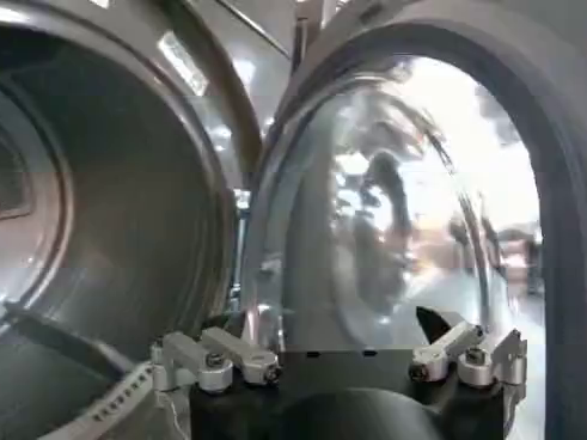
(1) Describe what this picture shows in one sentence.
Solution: A two-fingered robot gripper is in front of an open front-loading laundry machine, with its metal drum on the left and its shiny door swung open on the right.
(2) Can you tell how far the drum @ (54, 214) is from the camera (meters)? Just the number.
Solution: 1.053
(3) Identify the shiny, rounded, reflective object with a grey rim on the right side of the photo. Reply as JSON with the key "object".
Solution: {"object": "door"}
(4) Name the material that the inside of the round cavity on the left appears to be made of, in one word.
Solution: Metal
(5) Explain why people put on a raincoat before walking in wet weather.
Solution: A raincoat keeps their clothes and body dry.
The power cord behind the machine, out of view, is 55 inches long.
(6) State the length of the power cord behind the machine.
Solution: 55 inches
